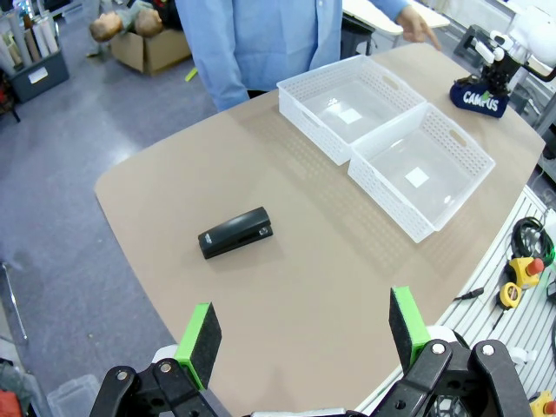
> What is the longest measurement of the black stapler at (248, 228)?
1. 20.1 centimeters
2. 35.6 centimeters
3. 11.4 centimeters
3.
> farther from camera: the black stapler at (248, 228) or the smaller basket at (420, 165)?
1. the smaller basket
2. the black stapler
1.
